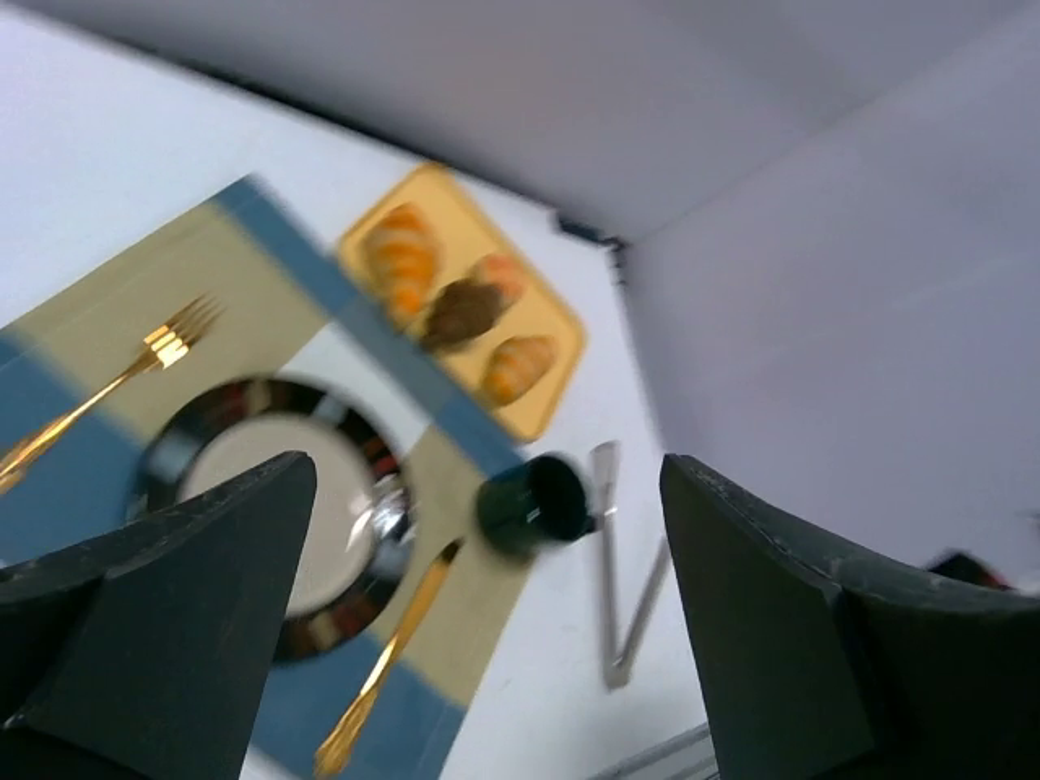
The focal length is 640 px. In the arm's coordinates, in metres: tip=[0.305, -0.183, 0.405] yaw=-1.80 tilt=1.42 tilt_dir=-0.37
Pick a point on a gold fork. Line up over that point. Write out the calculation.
Gold fork: at (168, 345)
Where the gripper would land: (107, 631)
Error right in the image ≈ -0.013 m, ignoring height (the point only appears right of the landing spot because of the viewpoint)
Error up in the image ≈ 0.211 m
Image right, in the arm's axes = (cos(yaw), sin(yaw)) = (cos(-1.80), sin(-1.80)) = (-0.227, -0.974)
Image up, in the arm's axes = (-sin(yaw), cos(yaw)) = (0.974, -0.227)
Move = error right × image right + error up × image up = -0.013 × (-0.227, -0.974) + 0.211 × (0.974, -0.227) = (0.208, -0.035) m
Target = tip + move = (0.305, -0.183) + (0.208, -0.035) = (0.513, -0.218) m
Length of the move = √(0.208² + (-0.035)²) = 0.211 m
Already lined up (within 0.02 m)? 0.211 ≥ 0.02, so no
